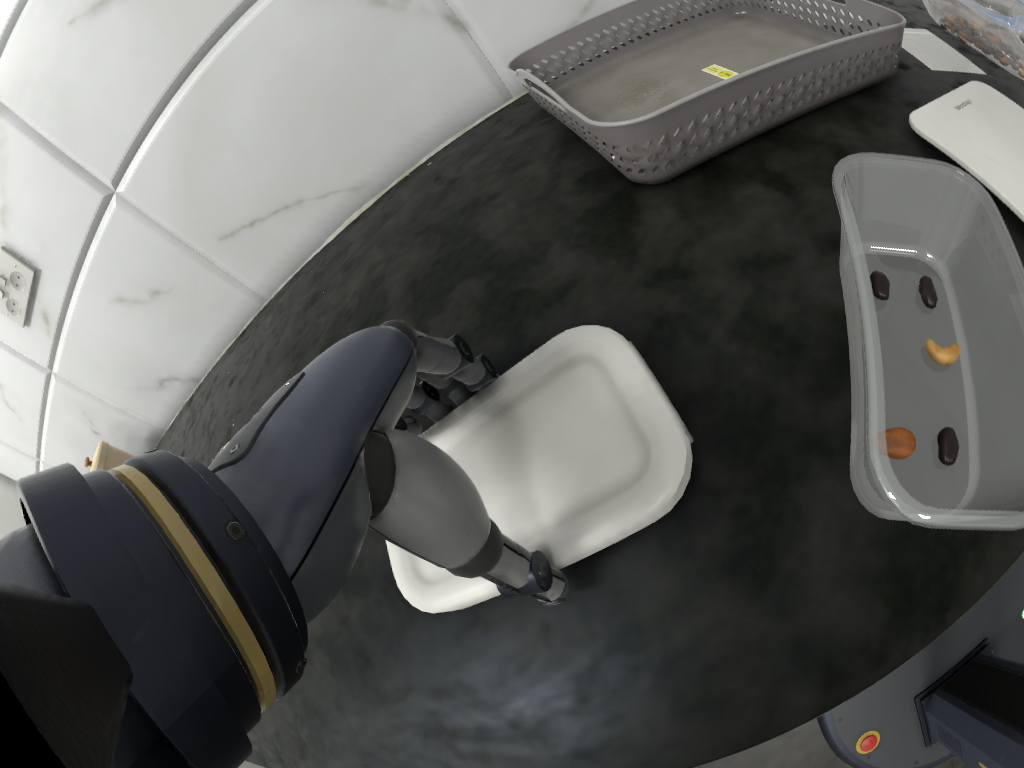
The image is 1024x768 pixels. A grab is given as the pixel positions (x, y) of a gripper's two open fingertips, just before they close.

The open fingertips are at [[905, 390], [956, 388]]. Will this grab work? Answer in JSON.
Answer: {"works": false, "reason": "misses"}

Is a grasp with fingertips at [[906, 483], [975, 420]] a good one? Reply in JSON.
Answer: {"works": true}

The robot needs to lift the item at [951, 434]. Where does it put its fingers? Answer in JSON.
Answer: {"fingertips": [[916, 454], [968, 447]]}

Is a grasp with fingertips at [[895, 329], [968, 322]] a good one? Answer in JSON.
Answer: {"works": false, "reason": "misses"}

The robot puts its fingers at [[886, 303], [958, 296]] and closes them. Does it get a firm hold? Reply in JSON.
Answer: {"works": true}

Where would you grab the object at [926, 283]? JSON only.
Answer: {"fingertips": [[900, 299], [945, 296]]}

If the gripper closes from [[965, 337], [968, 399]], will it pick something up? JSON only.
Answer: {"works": false, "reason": "misses"}

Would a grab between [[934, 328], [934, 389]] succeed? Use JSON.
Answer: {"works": true}

